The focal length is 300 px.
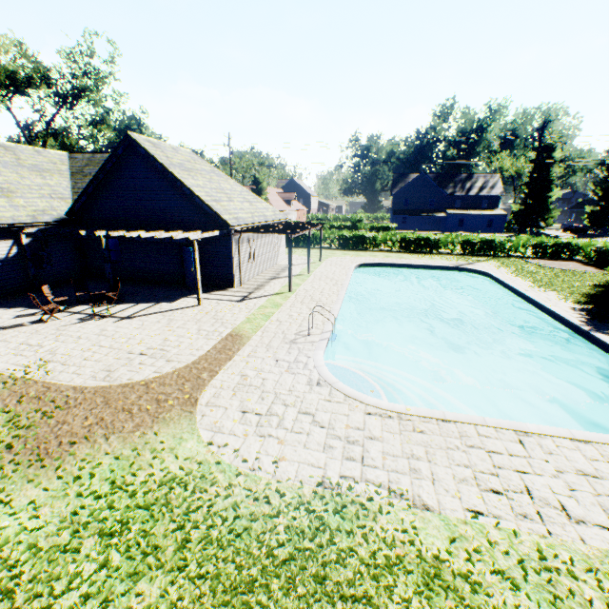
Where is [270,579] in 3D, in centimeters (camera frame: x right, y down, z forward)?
(-42, 345, 381)

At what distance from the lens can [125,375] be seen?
8.37 meters

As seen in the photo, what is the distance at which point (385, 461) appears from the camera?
224 inches

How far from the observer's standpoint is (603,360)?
36.1ft

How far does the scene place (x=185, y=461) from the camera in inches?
222

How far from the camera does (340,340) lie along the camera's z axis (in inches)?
650

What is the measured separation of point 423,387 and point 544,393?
492 centimetres

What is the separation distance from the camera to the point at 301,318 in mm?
12797

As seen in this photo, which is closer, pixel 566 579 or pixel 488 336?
pixel 566 579

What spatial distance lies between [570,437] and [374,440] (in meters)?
4.09

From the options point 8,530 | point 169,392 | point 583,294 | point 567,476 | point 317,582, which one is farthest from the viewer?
point 583,294

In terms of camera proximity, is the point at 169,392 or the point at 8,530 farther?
the point at 169,392

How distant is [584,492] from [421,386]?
6.11 metres

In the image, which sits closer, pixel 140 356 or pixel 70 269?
pixel 140 356

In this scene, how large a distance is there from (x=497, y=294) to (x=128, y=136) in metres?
23.8

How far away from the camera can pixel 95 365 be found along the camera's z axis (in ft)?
29.0

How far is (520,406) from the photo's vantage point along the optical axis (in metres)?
10.8

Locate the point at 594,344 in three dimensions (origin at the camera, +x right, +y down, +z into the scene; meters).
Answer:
(10.97, 1.53, 11.52)

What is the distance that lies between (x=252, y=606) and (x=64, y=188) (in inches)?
941

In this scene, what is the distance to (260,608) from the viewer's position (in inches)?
142

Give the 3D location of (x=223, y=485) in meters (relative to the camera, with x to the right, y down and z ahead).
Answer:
(-1.38, 3.07, 5.15)

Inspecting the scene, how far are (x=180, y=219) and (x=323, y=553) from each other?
16330 mm

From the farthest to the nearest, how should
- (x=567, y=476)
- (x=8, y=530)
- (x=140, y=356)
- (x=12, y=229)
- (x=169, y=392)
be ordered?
(x=12, y=229) > (x=140, y=356) > (x=169, y=392) > (x=567, y=476) > (x=8, y=530)
